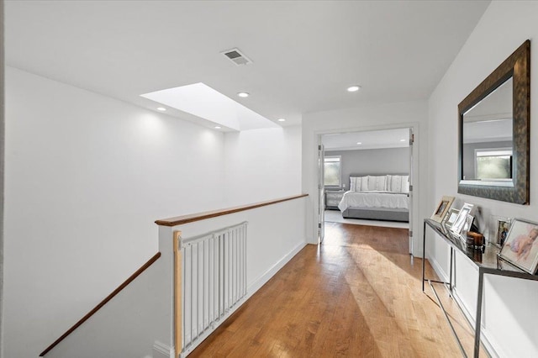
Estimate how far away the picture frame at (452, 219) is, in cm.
222.6
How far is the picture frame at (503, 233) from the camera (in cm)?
153.2
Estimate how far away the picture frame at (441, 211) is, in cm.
248.0
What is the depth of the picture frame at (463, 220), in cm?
195.8
